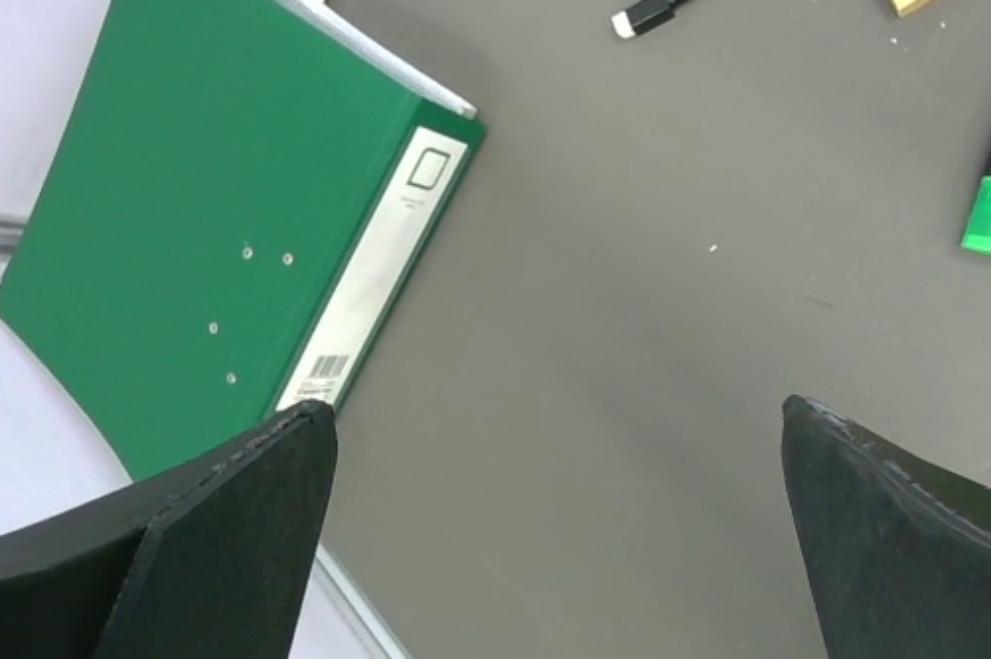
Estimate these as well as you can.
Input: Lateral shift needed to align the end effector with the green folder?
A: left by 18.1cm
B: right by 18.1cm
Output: A
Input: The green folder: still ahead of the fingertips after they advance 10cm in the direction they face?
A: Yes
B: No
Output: A
